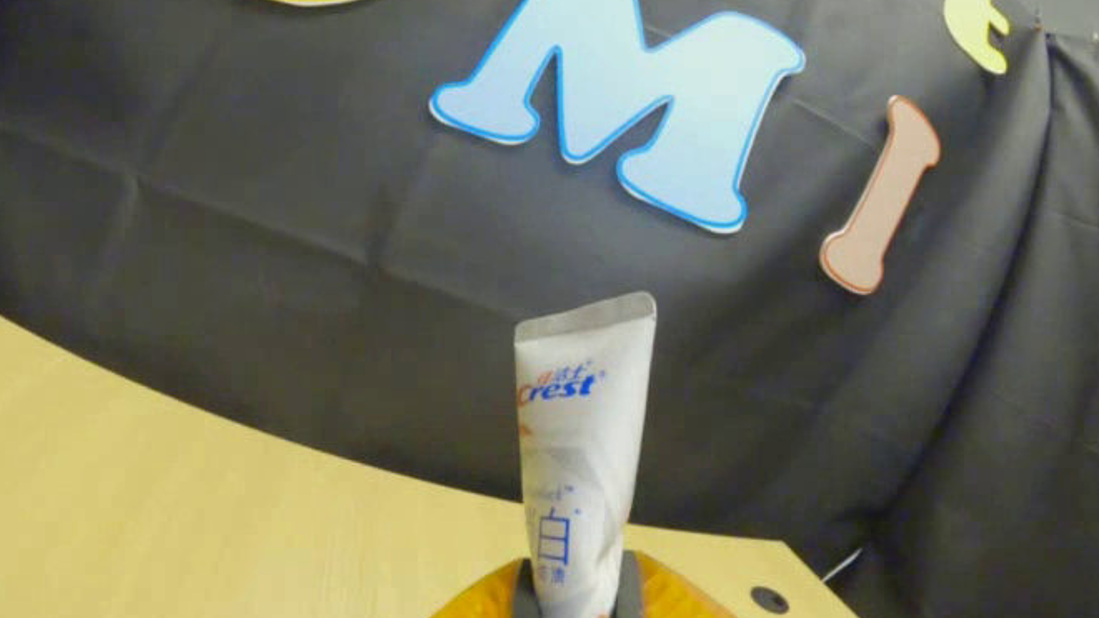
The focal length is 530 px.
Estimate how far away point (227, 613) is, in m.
0.260
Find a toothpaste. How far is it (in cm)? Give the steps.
Position in the image: (578, 455)
Edges: (522, 481), (633, 496)
Span in the image = sqrt((633 - 522)^2 + (496 - 481)^2) = 112 px
Actual span ≈ 2.4 cm
Depth = focal length * actual span / span in the image = 530 * 2.4 / 112 = 11.4 cm
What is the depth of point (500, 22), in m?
0.537
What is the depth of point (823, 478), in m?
0.872
